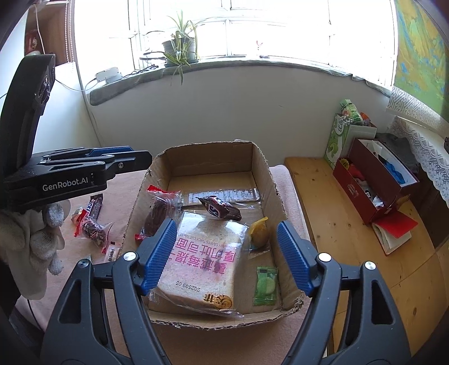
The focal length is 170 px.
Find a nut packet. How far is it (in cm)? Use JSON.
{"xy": [92, 228], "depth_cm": 20.6}
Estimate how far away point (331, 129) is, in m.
0.677
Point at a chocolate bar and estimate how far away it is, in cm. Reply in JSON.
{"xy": [222, 208], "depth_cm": 19.0}
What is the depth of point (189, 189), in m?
0.295
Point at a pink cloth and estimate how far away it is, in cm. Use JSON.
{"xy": [118, 191], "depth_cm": 31.1}
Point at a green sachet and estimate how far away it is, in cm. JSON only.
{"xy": [265, 284], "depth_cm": 16.0}
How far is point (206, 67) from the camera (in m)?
0.541
